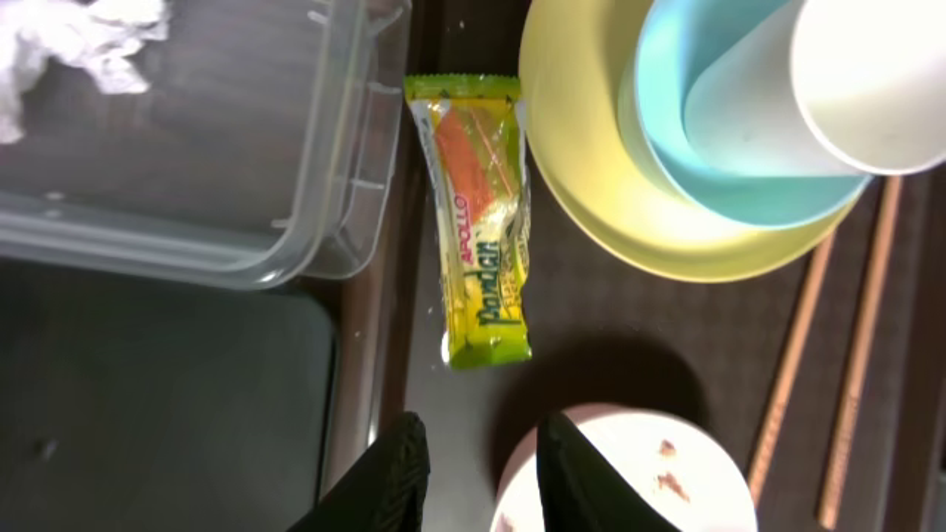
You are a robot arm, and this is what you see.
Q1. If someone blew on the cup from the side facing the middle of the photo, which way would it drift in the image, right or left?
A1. right

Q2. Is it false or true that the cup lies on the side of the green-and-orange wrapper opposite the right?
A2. false

